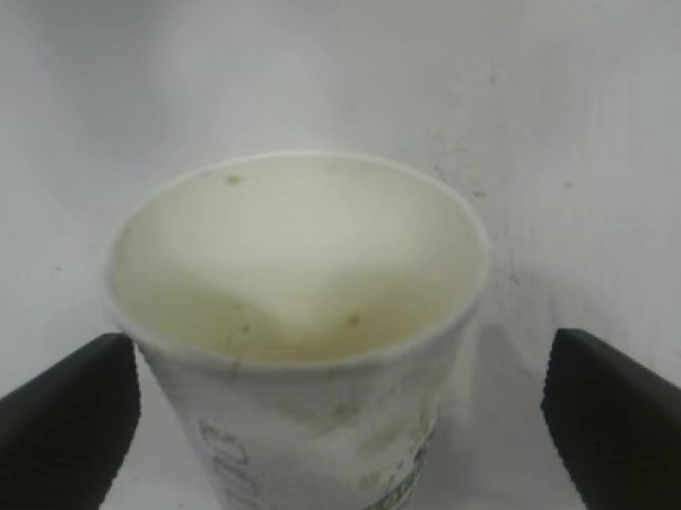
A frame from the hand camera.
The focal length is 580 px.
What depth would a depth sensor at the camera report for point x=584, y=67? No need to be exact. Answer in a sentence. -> Point x=584, y=67 sits 18 cm from the camera.
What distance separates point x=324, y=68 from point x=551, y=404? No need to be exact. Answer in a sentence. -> Point x=324, y=68 and point x=551, y=404 are 13 cm apart.
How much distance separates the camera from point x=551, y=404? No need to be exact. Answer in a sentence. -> From where the picture was taken, point x=551, y=404 is about 12 cm away.
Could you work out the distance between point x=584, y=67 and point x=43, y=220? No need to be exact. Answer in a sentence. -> The segment joining point x=584, y=67 and point x=43, y=220 has a length of 20 cm.
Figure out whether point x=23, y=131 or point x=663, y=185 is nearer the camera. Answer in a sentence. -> Between point x=663, y=185 and point x=23, y=131, the lens is nearest to point x=663, y=185.
